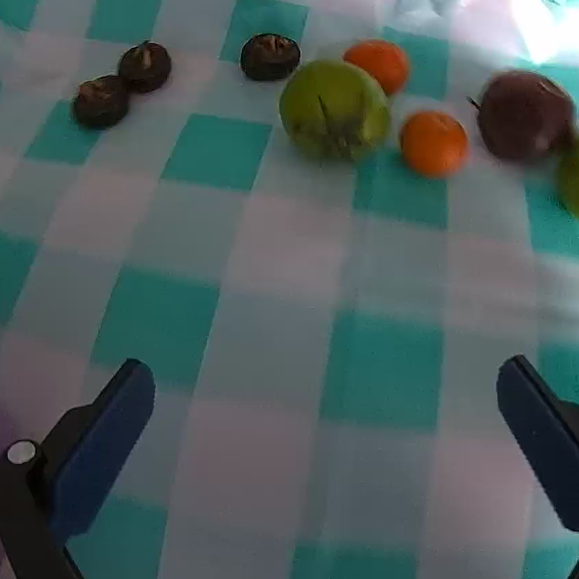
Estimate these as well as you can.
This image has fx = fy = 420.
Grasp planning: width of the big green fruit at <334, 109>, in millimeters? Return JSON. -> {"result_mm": 60}
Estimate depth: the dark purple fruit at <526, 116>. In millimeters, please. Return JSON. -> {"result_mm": 225}
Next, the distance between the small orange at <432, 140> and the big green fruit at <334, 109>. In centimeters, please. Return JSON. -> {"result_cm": 6.0}
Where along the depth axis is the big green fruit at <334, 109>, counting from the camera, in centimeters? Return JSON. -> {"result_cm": 20.8}
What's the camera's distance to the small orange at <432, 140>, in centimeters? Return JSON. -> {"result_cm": 22.8}
